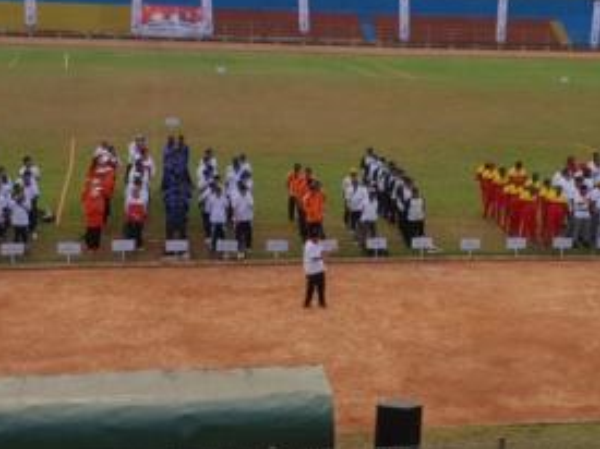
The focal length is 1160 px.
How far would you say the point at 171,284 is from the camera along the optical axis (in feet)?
61.4

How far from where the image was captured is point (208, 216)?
2108 centimetres

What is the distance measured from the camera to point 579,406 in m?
13.6

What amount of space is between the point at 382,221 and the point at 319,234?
3905 mm

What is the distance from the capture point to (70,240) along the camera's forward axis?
72.2 feet

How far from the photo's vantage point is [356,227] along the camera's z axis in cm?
2208

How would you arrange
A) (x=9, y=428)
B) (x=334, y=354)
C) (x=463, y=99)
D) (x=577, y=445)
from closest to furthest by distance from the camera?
(x=9, y=428) < (x=577, y=445) < (x=334, y=354) < (x=463, y=99)

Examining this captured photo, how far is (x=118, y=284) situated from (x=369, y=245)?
4624mm

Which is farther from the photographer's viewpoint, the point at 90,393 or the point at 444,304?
the point at 444,304

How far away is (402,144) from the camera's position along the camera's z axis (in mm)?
34131

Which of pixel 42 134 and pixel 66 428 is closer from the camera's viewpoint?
pixel 66 428

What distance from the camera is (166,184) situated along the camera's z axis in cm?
2313

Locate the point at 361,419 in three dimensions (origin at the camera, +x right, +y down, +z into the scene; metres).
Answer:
(0.69, 2.19, 13.12)

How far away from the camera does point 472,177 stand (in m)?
29.2

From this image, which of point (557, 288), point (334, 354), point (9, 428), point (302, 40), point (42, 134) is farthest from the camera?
point (302, 40)

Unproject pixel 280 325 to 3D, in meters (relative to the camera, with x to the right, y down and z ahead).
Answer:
(-0.26, 1.42, 16.43)

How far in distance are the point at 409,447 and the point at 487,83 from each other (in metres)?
45.0

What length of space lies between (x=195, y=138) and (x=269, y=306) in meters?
17.6

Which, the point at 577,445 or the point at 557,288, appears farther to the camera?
the point at 557,288

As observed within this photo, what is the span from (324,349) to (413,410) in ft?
19.6

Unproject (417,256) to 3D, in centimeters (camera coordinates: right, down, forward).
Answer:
(212, 57, 2080)

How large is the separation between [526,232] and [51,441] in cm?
1532

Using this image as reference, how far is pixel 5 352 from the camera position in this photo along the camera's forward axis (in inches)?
604
